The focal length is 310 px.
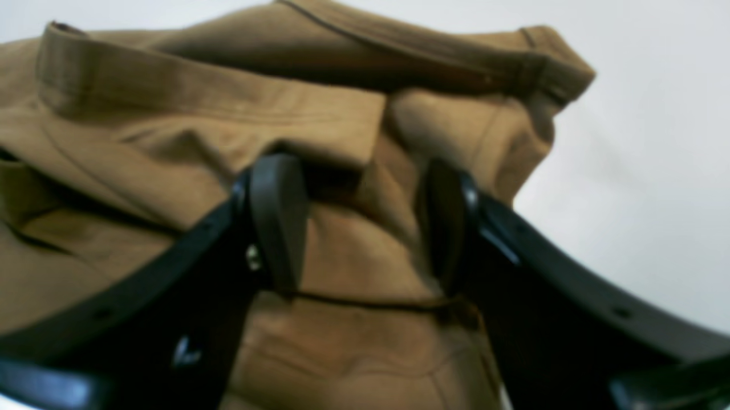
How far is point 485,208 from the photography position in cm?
8.3

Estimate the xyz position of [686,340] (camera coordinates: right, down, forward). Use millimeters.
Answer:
(46, 20, 44)

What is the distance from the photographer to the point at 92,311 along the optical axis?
5.2 cm

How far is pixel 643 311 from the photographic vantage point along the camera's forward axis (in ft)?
0.168

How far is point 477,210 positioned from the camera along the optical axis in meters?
0.082

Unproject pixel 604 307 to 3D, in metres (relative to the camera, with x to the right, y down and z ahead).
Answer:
(0.040, 0.017, 0.052)

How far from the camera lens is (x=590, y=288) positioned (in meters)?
0.057

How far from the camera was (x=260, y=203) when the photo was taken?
80mm

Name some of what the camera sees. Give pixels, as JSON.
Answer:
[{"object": "t-shirt", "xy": [199, 125]}]

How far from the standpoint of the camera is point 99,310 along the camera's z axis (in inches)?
2.07

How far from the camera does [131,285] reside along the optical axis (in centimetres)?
5.9
